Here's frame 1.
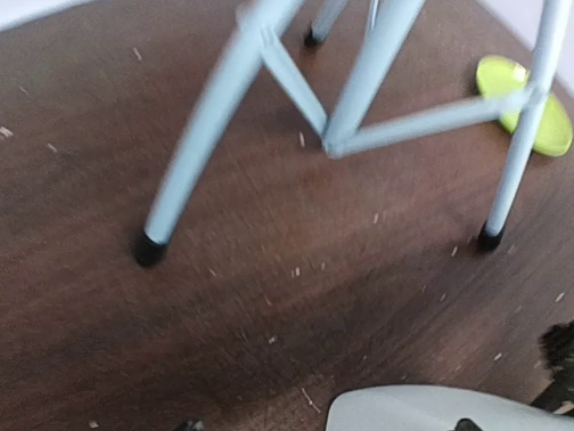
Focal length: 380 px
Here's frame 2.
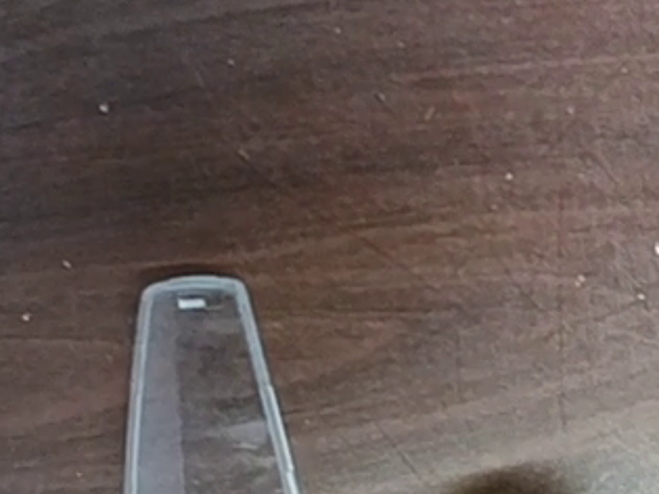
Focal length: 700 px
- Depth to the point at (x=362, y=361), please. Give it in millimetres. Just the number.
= 257
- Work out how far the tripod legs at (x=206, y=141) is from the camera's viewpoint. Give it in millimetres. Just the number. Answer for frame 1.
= 170
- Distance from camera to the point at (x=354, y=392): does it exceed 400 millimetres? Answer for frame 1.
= No
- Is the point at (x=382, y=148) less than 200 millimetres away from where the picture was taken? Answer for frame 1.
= No
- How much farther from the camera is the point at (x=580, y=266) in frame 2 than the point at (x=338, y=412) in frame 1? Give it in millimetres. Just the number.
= 61
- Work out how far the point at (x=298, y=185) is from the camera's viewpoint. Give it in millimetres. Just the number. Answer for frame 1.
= 283
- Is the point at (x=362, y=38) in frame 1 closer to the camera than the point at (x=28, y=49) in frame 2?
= No
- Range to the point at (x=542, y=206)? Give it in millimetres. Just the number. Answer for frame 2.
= 269
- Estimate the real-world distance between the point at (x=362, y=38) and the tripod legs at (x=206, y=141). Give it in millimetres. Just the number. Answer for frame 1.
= 311
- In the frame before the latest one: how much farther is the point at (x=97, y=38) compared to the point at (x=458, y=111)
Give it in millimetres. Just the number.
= 127
